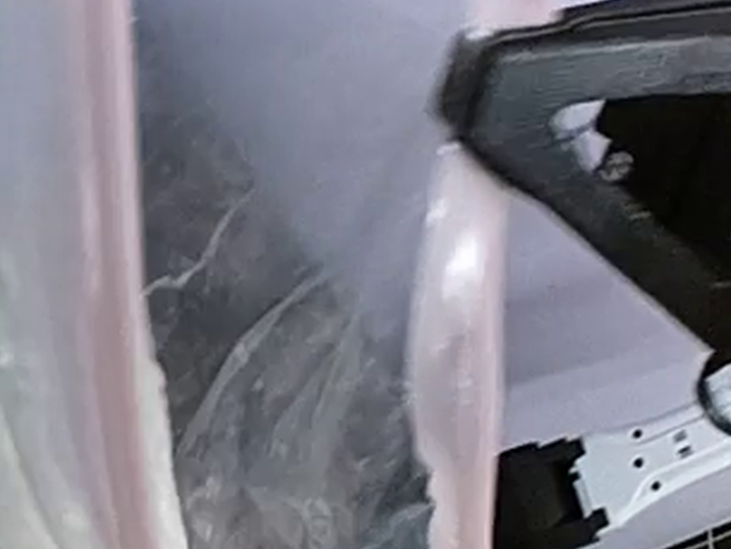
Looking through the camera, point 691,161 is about 15.2 cm away.
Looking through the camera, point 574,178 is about 12.7 cm away.
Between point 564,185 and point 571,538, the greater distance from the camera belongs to point 571,538.
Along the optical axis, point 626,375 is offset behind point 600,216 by 60.2 cm.
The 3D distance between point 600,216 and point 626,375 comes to 64.4 cm.
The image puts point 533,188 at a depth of 12.6 cm.
